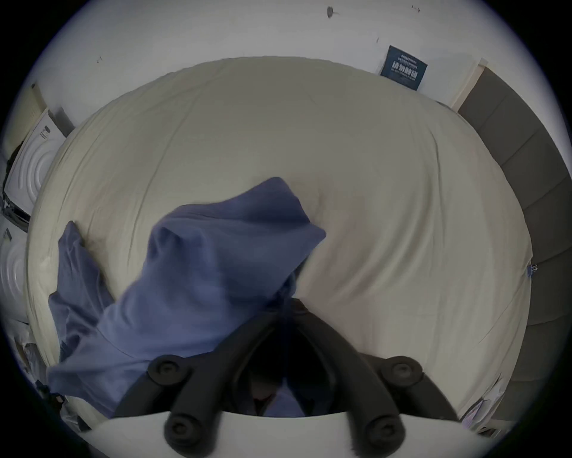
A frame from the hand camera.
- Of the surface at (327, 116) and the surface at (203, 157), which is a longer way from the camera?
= surface at (327, 116)
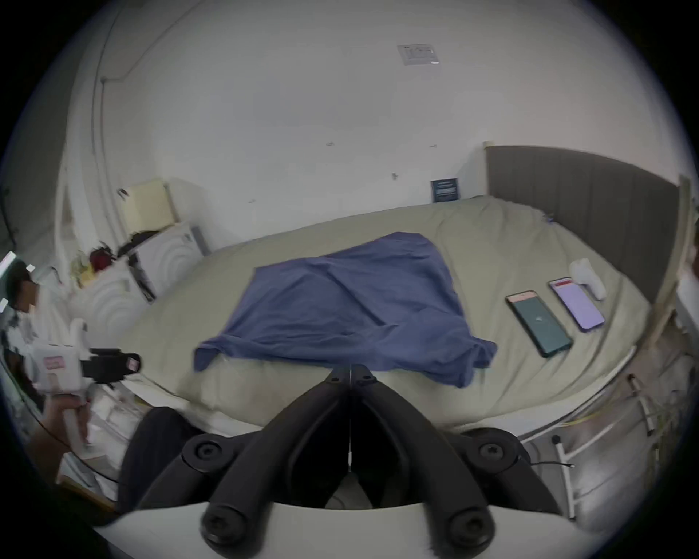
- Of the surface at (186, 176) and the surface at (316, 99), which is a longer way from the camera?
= surface at (186, 176)
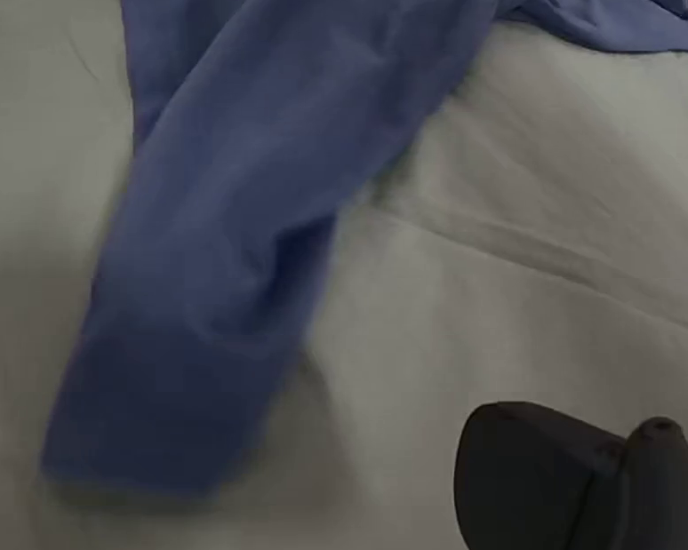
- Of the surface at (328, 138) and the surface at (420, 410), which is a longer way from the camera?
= surface at (328, 138)
